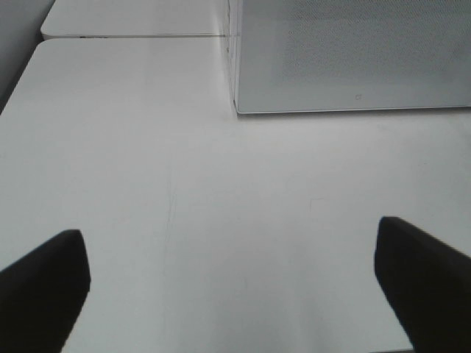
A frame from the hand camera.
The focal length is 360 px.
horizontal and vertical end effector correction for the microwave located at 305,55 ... right 10 cm, up 3 cm
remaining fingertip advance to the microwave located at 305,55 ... 39 cm
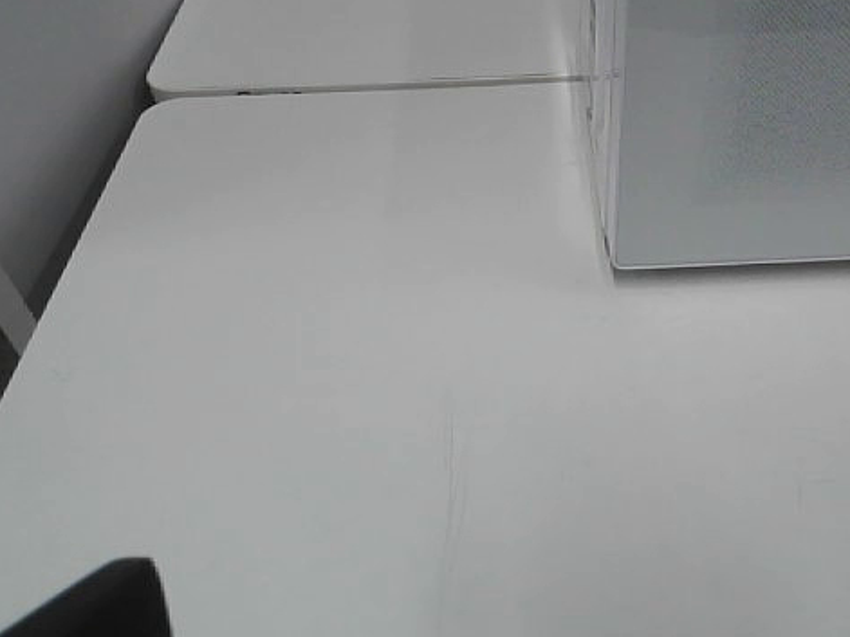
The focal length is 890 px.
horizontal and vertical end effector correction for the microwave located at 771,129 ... right 13 cm, up 3 cm
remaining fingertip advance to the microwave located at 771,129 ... 37 cm
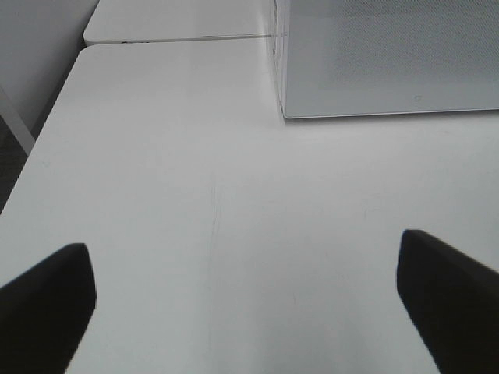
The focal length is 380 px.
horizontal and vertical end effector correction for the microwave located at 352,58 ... right 13 cm, up 3 cm
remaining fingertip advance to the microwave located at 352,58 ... 37 cm
